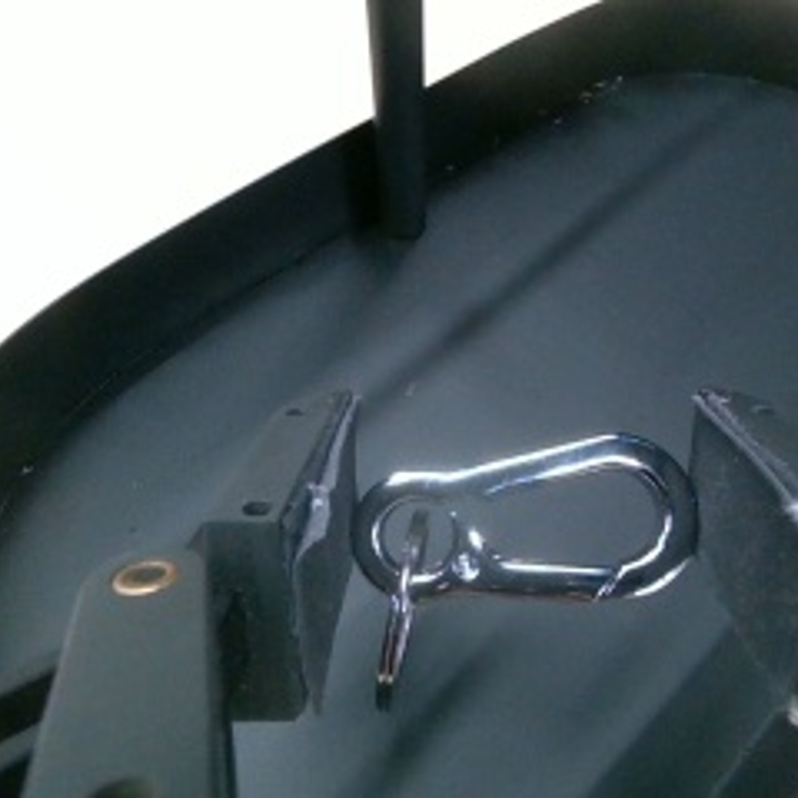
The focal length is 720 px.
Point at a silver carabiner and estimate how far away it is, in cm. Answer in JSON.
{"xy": [520, 576], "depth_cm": 9.4}
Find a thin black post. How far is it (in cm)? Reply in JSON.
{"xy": [410, 207], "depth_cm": 18.8}
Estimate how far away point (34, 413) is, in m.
0.15
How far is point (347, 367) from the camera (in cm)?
17.2
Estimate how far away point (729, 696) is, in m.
0.14
